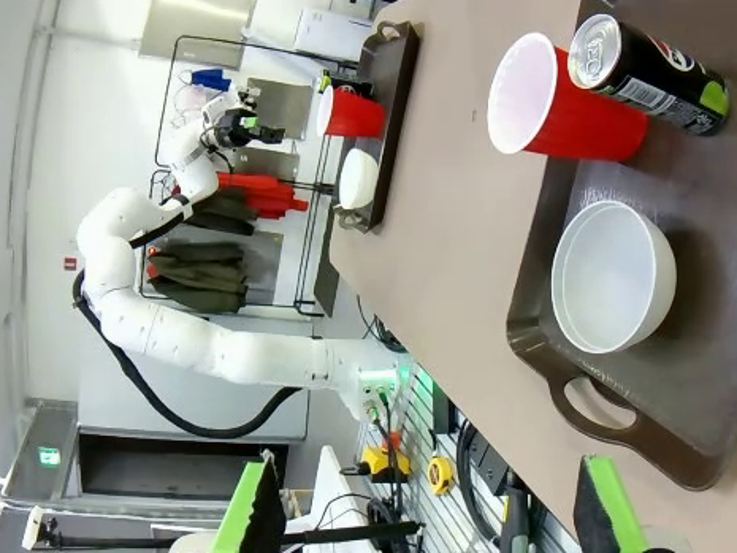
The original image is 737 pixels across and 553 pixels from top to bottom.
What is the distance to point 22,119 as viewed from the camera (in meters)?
3.632

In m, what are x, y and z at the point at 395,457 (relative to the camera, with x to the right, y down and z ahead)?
(0.052, 0.366, 1.122)

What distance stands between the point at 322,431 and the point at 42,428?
2.549 meters

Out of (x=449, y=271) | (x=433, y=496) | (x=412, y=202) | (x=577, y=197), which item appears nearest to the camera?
(x=577, y=197)

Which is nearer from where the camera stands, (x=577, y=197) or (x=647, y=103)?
(x=647, y=103)

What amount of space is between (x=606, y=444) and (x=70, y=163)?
4.600 m

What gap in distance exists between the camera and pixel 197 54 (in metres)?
4.151

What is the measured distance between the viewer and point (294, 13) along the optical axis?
13.965 feet

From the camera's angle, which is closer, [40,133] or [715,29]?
[715,29]

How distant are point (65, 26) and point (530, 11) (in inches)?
173.10

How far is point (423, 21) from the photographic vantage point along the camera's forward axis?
949mm

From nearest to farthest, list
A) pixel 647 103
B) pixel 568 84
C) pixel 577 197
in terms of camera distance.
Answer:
pixel 647 103 → pixel 568 84 → pixel 577 197

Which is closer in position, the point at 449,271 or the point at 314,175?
the point at 449,271

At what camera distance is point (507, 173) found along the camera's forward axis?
2.101 feet

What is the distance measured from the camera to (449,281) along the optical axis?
754mm

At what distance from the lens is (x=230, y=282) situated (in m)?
4.492

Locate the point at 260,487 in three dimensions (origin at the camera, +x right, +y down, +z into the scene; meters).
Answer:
(-0.028, 0.053, 0.138)

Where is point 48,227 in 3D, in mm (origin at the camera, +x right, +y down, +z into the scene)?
(-2614, -430, 4180)

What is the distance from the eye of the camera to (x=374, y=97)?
3.748 feet

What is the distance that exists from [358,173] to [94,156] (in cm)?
384.4

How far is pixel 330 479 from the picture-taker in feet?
4.640

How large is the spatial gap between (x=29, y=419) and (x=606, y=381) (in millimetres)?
5261

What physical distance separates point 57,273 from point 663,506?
15.893 feet
